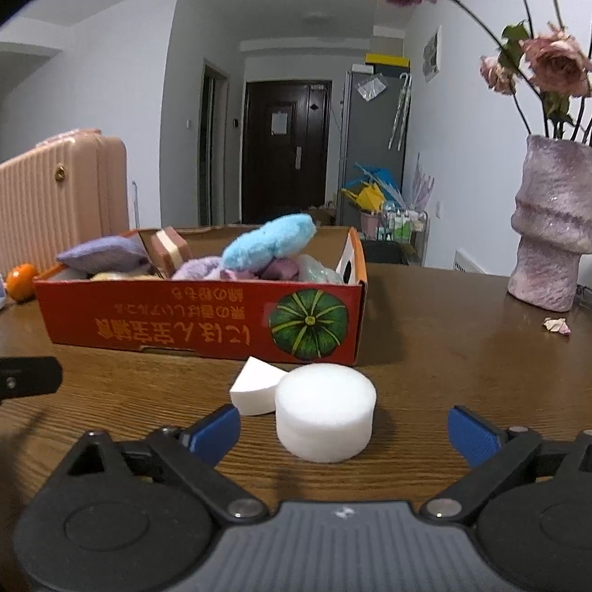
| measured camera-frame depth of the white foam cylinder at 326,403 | 7.3 inches |
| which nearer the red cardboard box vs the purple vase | The red cardboard box |
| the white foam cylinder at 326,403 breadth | 2.2 inches |
